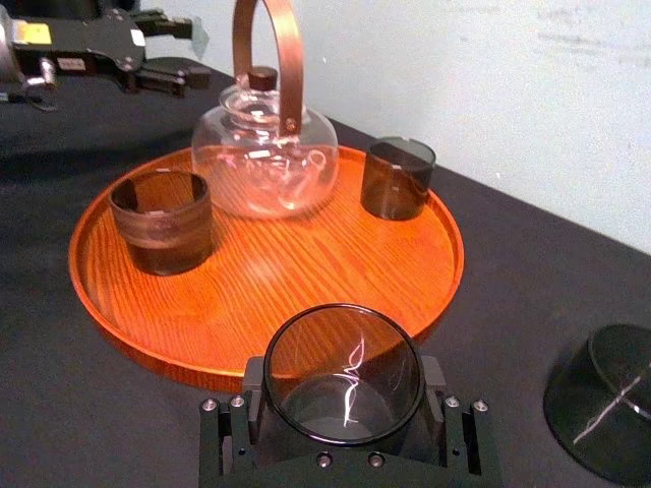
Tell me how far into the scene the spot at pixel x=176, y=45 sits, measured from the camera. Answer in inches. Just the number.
33.1
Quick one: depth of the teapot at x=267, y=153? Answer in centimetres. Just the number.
33.7
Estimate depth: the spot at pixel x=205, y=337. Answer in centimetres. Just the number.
26.6
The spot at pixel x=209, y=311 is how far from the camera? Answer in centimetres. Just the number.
28.4
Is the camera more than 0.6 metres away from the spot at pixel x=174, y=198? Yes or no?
no
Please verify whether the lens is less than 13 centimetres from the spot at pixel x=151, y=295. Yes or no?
no
